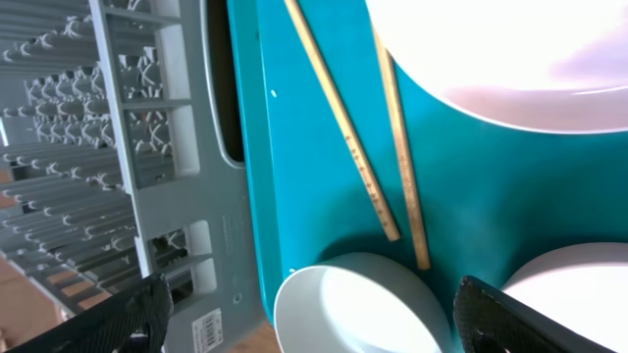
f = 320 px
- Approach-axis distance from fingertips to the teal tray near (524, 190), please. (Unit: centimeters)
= 7.4
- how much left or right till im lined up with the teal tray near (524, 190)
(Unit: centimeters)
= right 10.9
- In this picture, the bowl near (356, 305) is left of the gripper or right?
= right
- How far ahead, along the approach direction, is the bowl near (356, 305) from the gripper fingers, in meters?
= 0.105
